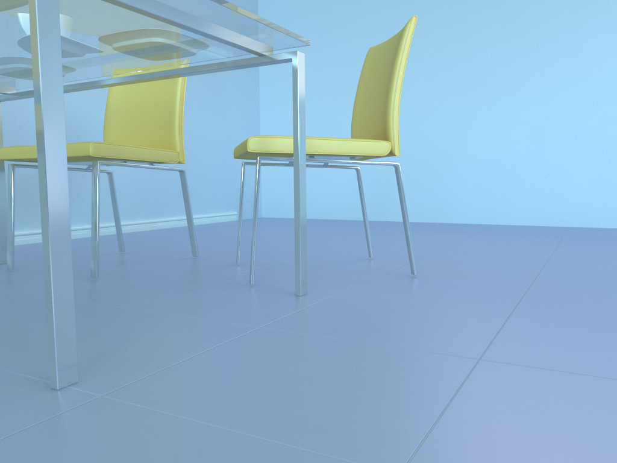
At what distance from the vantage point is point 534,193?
9.98 feet

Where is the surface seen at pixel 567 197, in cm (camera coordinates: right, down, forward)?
(143, -19, 296)

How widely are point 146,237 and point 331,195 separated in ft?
4.88

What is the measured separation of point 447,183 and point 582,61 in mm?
969

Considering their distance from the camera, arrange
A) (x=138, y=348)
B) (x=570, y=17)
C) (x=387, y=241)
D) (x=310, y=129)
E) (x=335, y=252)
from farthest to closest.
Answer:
(x=310, y=129) → (x=570, y=17) → (x=387, y=241) → (x=335, y=252) → (x=138, y=348)

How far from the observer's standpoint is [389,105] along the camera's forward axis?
1428mm

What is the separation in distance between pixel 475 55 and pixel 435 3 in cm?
42

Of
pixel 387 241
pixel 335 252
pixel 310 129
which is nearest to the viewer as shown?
pixel 335 252

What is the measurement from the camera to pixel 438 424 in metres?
0.58

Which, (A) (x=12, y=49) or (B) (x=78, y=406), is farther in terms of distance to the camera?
(A) (x=12, y=49)

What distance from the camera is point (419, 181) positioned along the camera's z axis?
134 inches

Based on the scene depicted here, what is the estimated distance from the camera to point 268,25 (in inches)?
42.7

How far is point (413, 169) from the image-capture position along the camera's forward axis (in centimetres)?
341

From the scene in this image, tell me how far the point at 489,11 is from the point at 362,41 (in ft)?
2.68

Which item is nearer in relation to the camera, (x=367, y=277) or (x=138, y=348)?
(x=138, y=348)

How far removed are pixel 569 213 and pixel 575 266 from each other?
149cm

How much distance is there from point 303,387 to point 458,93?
2887mm

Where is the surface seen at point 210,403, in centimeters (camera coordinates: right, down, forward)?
(-12, 21, 64)

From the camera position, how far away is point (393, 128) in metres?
1.43

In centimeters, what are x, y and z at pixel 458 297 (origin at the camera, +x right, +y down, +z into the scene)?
(34, 15, 121)

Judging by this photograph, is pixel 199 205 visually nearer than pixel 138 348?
No

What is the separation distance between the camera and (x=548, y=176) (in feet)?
9.84

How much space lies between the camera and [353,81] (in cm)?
358
